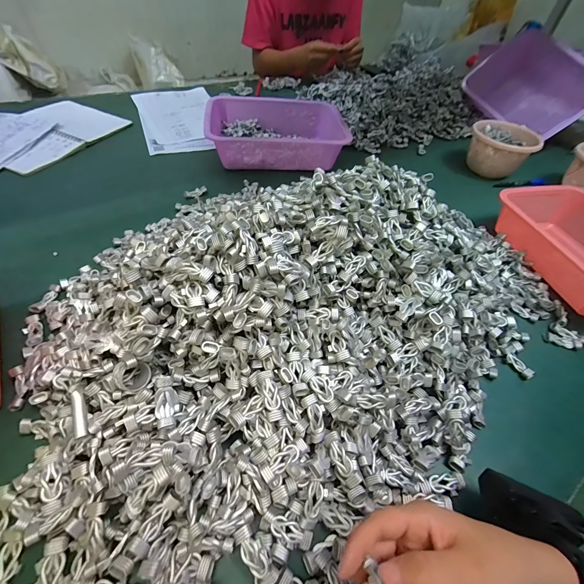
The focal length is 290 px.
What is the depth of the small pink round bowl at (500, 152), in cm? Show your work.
Opposite edges: (468, 147), (543, 147)
Actual size ≈ 18.5 cm
Size in pixels = 543 - 468 = 75 px
Depth = focal length × actual size / size in pixels = 290 × 18.5 / 75 = 71.5 cm
